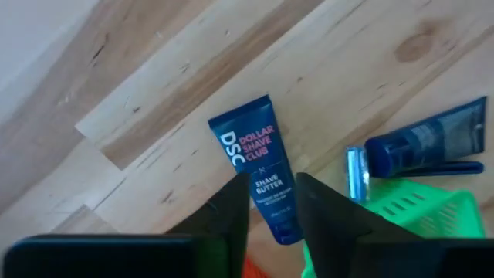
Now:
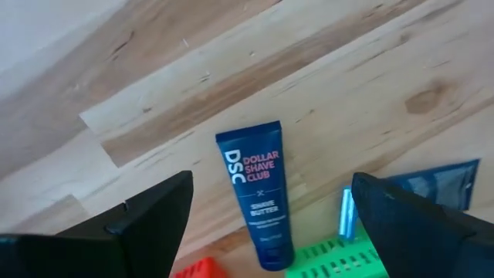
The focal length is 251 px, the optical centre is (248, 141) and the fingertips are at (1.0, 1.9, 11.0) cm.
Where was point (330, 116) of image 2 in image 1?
[320, 81]
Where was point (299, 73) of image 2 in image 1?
[279, 43]
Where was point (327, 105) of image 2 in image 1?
[314, 70]
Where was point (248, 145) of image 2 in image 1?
[241, 125]
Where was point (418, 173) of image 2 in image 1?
[422, 121]
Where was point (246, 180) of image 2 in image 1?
[246, 160]
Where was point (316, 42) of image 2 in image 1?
[290, 8]
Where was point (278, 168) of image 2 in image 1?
[275, 142]
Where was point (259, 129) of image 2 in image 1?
[249, 107]
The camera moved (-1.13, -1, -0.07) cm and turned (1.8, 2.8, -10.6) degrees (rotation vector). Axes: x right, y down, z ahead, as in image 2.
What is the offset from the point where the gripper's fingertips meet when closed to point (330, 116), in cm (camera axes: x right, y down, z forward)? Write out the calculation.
Match in image 1: (320, 81)
Lens distortion: small
Corrected for the turn = (320, 81) rotated by (-1.8, -2.8, 10.6) degrees = (315, 103)
Disparity in x = 315 − 330 = -15 px
Pixels from centre = 315 − 248 = 67 px
Depth = (focal length × move right − pixels from centre × move ahead) ÷ disparity = (251 × (-1.13) − 67 × (-0.07)) ÷ (-15) = (-283.63 − (-4.69)) ÷ (-15) = -278.94 ÷ (-15) = 18.6 cm
Right of the camera = (x − centre x) × depth ÷ focal length = (330 − 248) × 18.6 ÷ 251 = 6.1 cm
Down from the camera = (y − centre y) × depth ÷ focal length = (116 − 141) × 18.6 ÷ 251 = -1.9 cm
From the fingertips = (right, down, depth) − fingertips = (6.1, -1.9, 18.6) − (1.0, 1.9, 11.0) = (5.1, -3.8, 7.6) cm
Between the fingers? no
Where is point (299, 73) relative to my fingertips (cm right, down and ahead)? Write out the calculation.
Match in image 1: (279, 43)
Lens distortion: small
Corrected for the turn = (279, 43) rotated by (-1.8, -2.8, 10.6) degrees = (283, 59)
Disparity in x = 283 − 299 = -16 px
Pixels from centre = 283 − 248 = 35 px
Depth = (focal length × move right − pixels from centre × move ahead) ÷ disparity = (251 × (-1.13) − 35 × (-0.07)) ÷ (-16) = (-283.63 − (-2.45)) ÷ (-16) = -281.18 ÷ (-16) = 17.6 cm
Right of the camera = (x − centre x) × depth ÷ focal length = (299 − 248) × 17.6 ÷ 251 = 3.6 cm
Down from the camera = (y − centre y) × depth ÷ focal length = (73 − 141) × 17.6 ÷ 251 = -4.8 cm
From the fingertips = (right, down, depth) − fingertips = (3.6, -4.8, 17.6) − (1.0, 1.9, 11.0) = (2.6, -6.7, 6.6) cm
Between the fingers? no
